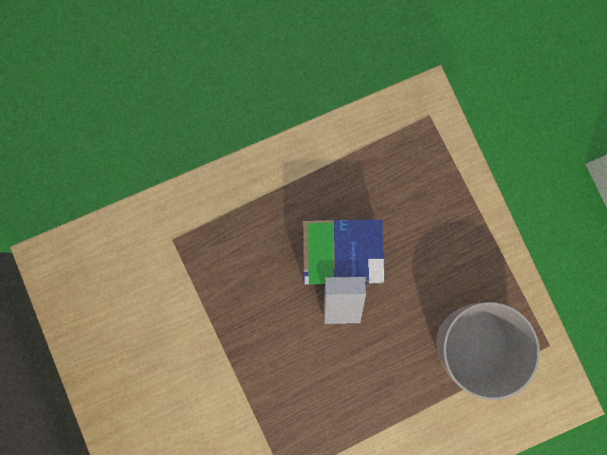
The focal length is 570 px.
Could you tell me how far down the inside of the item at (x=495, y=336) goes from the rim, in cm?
Roughly 9.3 cm
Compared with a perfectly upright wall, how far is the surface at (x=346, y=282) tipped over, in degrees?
Roughly 63 degrees
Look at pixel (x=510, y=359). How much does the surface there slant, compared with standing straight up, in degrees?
Roughly 10 degrees
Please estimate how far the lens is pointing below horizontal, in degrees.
Roughly 85 degrees
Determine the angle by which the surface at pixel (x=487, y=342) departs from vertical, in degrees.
Roughly 90 degrees
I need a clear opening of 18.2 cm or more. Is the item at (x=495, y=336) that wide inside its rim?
No
